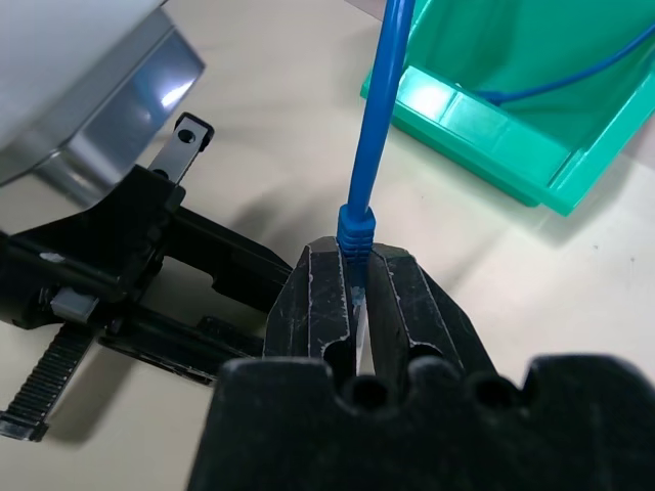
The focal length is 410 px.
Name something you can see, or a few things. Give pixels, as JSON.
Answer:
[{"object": "blue cable", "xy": [373, 123]}]

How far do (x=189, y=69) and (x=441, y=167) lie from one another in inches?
7.00

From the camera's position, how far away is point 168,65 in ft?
0.26

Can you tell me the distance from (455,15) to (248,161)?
0.464 feet

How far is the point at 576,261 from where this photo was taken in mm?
204

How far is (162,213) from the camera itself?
12.6cm

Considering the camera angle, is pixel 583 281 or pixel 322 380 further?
pixel 583 281

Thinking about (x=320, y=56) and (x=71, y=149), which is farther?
(x=320, y=56)

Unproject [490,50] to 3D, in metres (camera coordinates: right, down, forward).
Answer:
(0.112, -0.128, 0.263)

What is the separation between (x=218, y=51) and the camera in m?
0.25

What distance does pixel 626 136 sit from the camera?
0.18 m

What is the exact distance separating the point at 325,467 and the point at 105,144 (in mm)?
63

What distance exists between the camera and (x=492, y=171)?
0.20 meters

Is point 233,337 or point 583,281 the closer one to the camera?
point 233,337

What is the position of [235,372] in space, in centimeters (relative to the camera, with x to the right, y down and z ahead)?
(-1.3, 1.9, 6.1)

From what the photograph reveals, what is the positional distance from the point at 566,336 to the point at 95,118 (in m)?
0.19

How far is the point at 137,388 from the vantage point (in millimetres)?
155

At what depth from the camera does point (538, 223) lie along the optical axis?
21.7 cm
